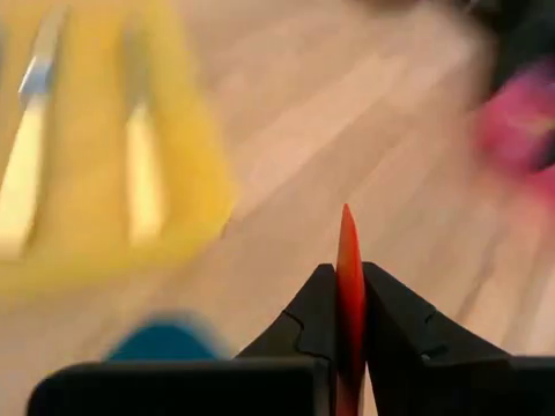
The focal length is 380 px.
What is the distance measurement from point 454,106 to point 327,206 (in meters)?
0.268

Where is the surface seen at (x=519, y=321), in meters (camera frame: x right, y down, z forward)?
(0.233, 0.110, 0.339)

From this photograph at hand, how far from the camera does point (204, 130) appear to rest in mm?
318

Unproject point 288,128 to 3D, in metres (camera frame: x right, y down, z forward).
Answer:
(0.011, -0.075, 0.355)

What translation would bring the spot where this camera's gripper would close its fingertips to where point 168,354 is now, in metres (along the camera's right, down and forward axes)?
(-0.085, 0.069, 0.125)

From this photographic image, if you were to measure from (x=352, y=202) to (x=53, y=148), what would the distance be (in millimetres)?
236

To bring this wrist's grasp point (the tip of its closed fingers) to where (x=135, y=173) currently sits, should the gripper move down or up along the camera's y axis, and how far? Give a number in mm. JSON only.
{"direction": "up", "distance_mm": 45}

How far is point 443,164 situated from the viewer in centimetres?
40.9

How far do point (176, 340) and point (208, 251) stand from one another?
6.4 centimetres

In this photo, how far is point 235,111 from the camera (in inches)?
13.52

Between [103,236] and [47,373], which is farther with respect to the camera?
[103,236]

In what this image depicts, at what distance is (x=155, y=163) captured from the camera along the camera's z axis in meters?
0.291

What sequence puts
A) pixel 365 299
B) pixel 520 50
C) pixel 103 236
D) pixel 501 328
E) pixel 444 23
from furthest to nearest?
pixel 444 23
pixel 501 328
pixel 103 236
pixel 520 50
pixel 365 299

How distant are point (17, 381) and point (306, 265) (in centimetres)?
18.8

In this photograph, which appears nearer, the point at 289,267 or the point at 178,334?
the point at 178,334

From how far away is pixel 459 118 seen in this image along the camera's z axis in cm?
46.0

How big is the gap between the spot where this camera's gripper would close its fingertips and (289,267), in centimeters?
18.1

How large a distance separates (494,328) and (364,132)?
0.228 meters

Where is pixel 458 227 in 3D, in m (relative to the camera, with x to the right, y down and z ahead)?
(0.186, 0.020, 0.371)

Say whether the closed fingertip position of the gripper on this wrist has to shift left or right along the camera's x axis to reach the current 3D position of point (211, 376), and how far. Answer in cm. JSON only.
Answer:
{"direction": "left", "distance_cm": 2.5}

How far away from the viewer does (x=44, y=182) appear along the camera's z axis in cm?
25.9

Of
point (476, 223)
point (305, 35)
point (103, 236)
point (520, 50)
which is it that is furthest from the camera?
point (305, 35)

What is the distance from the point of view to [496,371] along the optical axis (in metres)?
0.036

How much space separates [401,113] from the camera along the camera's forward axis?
42.5 cm

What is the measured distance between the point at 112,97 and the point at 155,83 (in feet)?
0.127

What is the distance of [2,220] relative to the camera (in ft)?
0.741
